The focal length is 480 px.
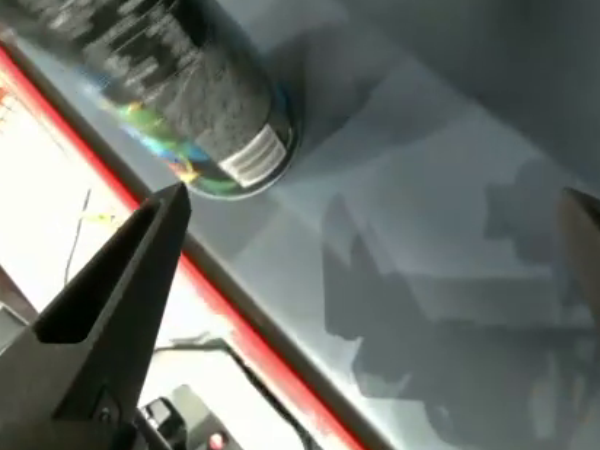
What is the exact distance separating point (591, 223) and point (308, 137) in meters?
0.172

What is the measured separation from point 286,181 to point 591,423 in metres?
0.178

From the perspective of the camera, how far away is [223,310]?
24.3 centimetres

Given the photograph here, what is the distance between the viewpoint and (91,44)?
0.433 ft

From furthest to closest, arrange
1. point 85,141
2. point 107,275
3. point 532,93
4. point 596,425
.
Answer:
point 85,141
point 532,93
point 596,425
point 107,275

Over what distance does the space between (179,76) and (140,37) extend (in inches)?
0.82

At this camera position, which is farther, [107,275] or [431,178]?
[431,178]

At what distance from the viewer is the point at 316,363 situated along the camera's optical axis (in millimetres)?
224

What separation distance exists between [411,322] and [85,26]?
0.561ft

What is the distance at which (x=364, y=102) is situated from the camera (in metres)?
0.252

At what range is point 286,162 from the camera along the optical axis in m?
0.245

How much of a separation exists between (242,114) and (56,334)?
0.426ft

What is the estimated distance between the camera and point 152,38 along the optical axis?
140 mm

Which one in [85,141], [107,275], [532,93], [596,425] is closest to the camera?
[107,275]

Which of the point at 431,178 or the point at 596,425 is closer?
the point at 596,425

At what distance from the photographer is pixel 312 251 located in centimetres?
23.8

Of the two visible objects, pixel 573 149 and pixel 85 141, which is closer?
pixel 573 149

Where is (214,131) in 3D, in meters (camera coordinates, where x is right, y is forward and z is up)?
(-0.033, 0.189, 0.037)

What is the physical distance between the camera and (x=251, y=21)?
10.98 inches

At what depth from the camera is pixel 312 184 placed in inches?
9.71

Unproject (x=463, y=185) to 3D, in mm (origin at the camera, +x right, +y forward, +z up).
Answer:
(81, 229, 19)

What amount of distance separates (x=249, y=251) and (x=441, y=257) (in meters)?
0.095

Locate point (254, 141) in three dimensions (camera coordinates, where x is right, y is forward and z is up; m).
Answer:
(-0.020, 0.212, 0.037)
